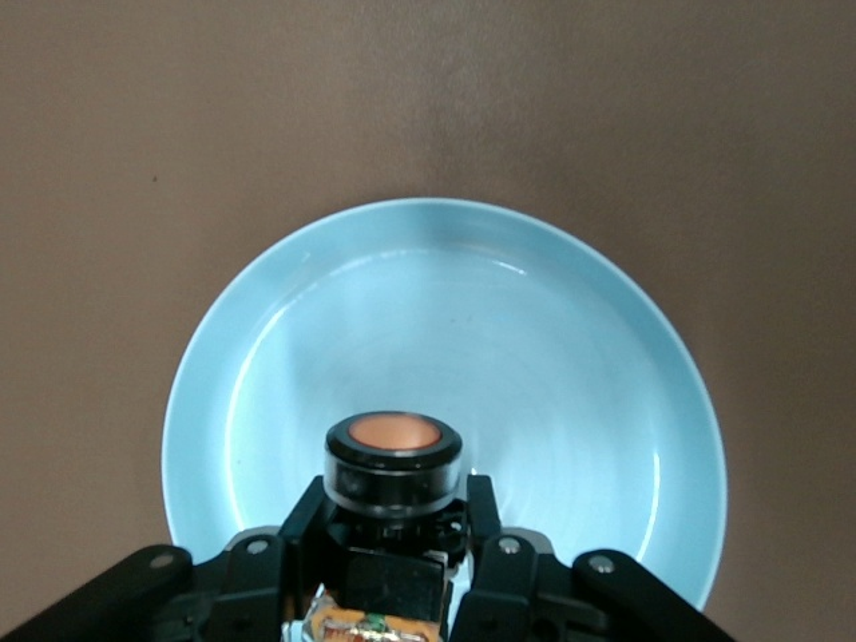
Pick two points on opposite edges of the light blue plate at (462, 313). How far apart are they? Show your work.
True size: about 17.5 cm
Opposite edges: (181, 366), (713, 416)
Apparent size = sqrt((713 - 181)^2 + (416 - 366)^2) = 534 px
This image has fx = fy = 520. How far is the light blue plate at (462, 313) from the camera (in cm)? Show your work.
Depth = focal length * true size / apparent size = 520 * 17.5 / 534 = 17.0 cm
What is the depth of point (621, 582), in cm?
10.3
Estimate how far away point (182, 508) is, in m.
0.187
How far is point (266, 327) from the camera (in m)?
0.186
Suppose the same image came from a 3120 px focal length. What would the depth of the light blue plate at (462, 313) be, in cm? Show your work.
Depth = focal length * true size / apparent size = 3120 * 17.5 / 534 = 102.2 cm
